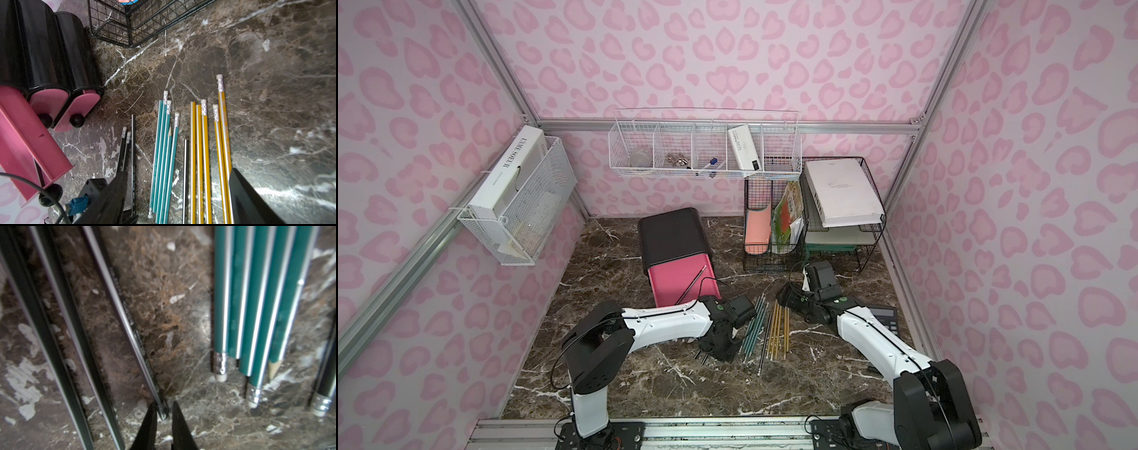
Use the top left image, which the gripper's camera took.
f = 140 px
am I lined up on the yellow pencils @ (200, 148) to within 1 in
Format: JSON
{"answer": false}

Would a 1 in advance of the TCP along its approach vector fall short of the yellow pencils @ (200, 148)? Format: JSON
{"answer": true}

